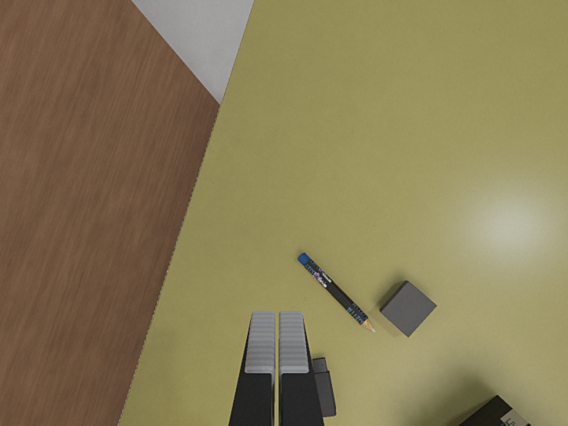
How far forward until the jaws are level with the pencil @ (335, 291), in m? 0.206 meters.
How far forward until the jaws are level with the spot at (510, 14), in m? 0.297 meters.
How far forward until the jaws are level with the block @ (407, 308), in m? 0.178 meters.
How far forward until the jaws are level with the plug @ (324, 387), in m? 0.171 meters.
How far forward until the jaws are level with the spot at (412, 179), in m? 0.246 meters.
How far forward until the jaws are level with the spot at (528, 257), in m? 0.195 meters.
